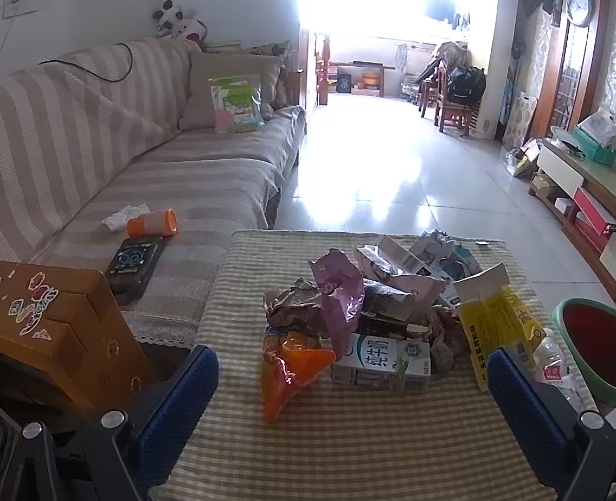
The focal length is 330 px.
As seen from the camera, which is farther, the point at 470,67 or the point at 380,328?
the point at 470,67

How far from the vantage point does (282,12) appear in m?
1.62

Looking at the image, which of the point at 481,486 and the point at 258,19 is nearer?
the point at 481,486

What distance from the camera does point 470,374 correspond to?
36.5cm

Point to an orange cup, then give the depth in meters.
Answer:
(153, 223), 0.687 meters

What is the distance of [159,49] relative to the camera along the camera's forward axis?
3.925ft

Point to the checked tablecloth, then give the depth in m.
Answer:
(353, 477), 0.274 m

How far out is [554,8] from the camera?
59.98 inches

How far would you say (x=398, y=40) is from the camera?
381.5cm

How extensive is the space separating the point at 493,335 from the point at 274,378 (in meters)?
0.26

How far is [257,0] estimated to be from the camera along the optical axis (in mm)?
1577

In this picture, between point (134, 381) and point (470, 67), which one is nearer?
point (134, 381)

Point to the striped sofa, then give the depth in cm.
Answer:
(81, 146), 81.0 cm

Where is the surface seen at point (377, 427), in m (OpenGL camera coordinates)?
(0.070, -0.192, -0.318)

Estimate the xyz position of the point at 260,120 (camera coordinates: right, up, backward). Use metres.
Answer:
(-0.226, 0.578, -1.405)

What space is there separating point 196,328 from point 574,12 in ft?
9.12

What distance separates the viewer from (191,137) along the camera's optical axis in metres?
1.37

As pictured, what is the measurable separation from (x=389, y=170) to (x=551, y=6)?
202.0 centimetres

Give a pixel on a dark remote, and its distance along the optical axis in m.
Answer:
(134,264), 0.599 m

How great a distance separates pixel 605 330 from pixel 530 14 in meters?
3.10

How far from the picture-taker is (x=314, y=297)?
0.38 meters
